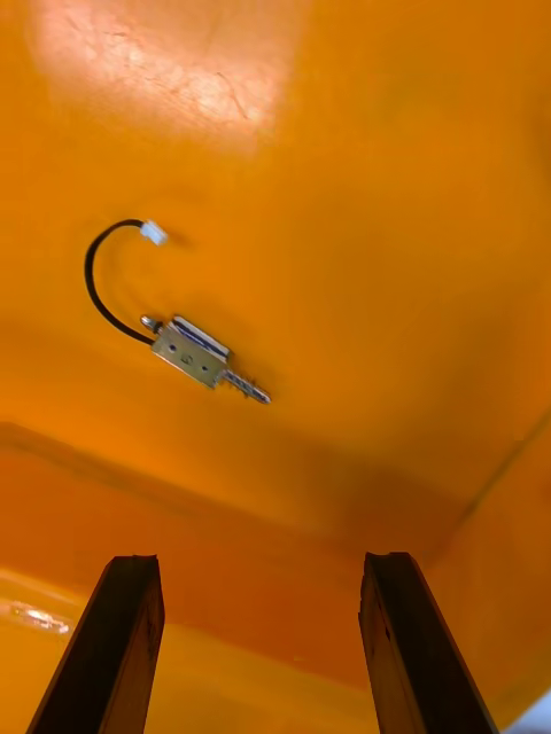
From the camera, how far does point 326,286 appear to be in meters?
0.177

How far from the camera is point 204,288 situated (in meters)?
0.179

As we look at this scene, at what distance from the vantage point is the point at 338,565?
0.225m

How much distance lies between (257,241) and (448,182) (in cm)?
7.2

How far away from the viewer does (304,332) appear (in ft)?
0.606

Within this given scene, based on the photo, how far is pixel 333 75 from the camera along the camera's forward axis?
15.0 centimetres

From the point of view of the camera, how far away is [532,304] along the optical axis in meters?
0.177

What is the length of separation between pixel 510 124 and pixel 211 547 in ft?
0.675

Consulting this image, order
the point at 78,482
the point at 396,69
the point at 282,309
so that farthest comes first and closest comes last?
1. the point at 78,482
2. the point at 282,309
3. the point at 396,69

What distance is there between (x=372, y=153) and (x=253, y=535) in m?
0.177

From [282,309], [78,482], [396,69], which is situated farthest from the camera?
[78,482]

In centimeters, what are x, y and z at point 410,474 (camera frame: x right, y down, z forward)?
(6.8, 5.5, 20.9)

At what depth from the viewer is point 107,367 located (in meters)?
0.194

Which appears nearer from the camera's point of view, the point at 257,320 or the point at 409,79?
the point at 409,79

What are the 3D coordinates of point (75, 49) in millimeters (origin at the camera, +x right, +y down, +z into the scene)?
(-64, -103, 150)

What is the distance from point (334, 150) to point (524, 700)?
0.707 feet

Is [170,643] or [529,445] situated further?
[529,445]

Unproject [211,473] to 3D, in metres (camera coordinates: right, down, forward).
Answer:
(-0.025, 0.055, 0.213)

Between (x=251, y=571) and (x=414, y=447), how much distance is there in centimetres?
9.2

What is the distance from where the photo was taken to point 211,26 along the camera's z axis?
14.6cm

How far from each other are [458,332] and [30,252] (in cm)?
17.4

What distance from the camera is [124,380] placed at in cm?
19.6

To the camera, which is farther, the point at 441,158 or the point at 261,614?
the point at 261,614
